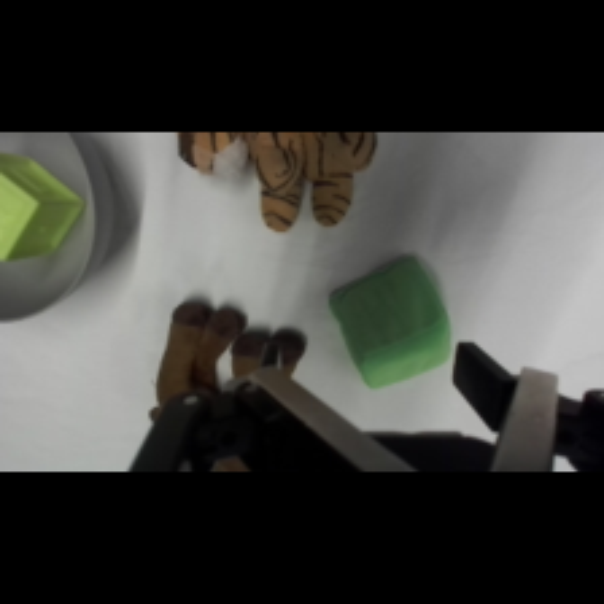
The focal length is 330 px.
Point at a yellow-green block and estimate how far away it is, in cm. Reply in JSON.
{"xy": [39, 211], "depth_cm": 23.2}
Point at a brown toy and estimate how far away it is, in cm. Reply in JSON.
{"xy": [284, 160], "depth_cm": 19.2}
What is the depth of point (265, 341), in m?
0.29
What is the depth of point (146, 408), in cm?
32.5
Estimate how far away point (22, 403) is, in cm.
32.7
